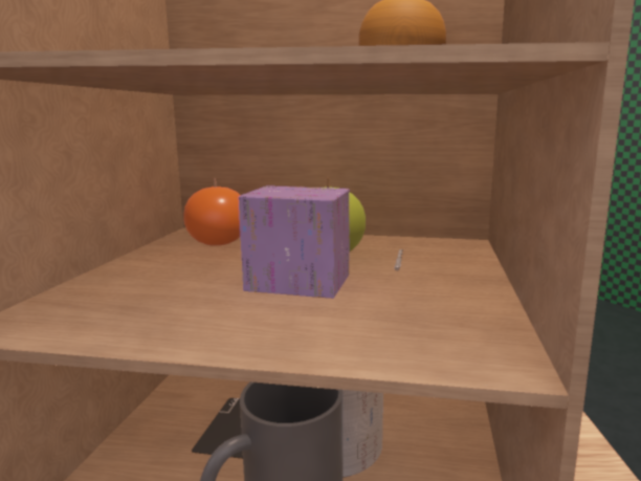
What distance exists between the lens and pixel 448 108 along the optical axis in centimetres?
48.8

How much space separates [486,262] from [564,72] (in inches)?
8.99

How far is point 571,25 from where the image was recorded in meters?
0.235

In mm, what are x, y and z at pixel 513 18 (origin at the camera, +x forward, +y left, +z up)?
(397, -174, 200)

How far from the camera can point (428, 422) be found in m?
0.474

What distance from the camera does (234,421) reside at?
489 millimetres

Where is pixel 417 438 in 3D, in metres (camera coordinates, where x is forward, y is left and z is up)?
(0.452, -0.095, -0.191)

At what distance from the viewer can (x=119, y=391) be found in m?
0.491

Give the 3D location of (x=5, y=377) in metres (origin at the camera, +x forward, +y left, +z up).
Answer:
(0.359, 0.226, -0.098)

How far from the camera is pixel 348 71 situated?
249 millimetres

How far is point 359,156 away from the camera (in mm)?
523

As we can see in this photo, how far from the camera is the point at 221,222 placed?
1.571 feet

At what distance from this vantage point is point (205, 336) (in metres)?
0.303
